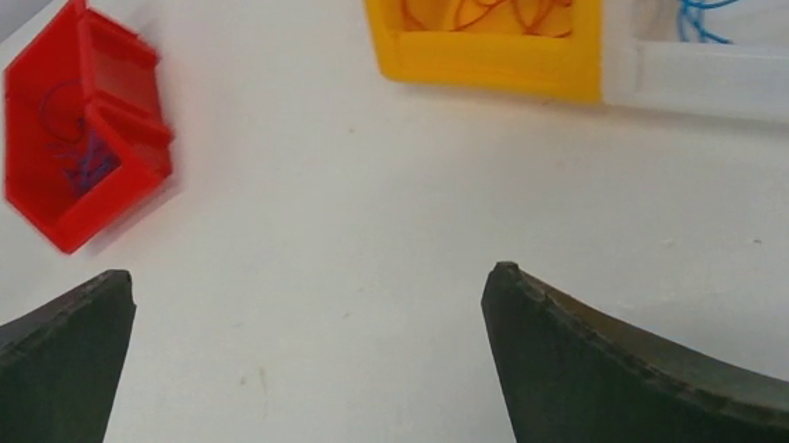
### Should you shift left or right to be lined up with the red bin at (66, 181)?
left

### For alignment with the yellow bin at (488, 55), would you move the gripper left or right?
right

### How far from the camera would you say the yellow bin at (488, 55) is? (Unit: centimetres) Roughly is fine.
29

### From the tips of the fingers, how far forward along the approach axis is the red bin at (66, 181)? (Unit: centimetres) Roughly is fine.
26

